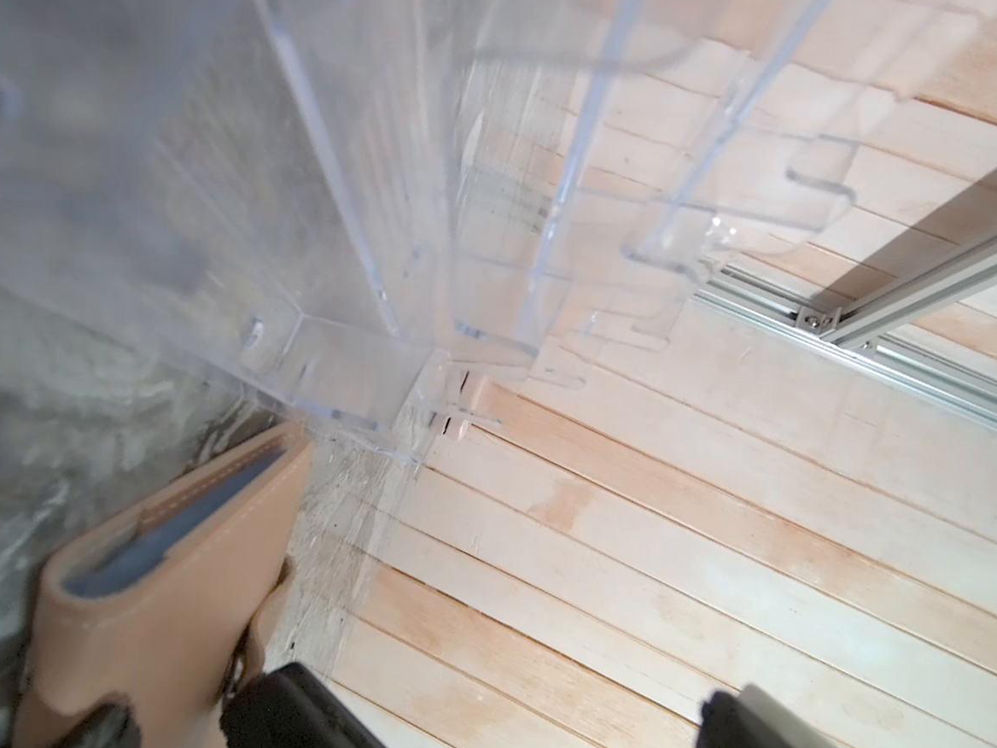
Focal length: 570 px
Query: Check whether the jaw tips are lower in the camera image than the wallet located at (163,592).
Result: Yes.
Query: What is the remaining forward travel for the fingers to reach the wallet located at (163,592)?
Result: Roughly 1.1 cm.
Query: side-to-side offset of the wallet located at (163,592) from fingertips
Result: 4.3 cm to the left, approximately.
